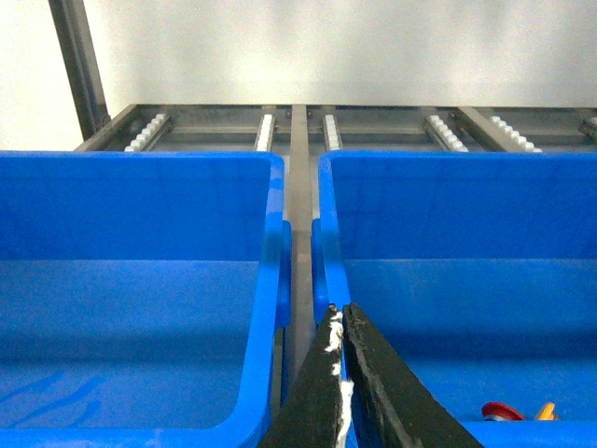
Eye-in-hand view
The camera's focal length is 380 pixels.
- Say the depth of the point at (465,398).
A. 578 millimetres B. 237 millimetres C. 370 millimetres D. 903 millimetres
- C.
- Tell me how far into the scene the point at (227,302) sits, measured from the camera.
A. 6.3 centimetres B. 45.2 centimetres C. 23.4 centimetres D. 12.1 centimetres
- B.
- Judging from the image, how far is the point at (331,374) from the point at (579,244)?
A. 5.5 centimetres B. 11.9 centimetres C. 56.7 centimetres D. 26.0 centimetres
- C.
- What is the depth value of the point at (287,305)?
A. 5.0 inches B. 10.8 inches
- B.
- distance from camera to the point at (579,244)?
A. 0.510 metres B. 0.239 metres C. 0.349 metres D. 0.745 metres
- A.
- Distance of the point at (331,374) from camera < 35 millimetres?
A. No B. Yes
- A.
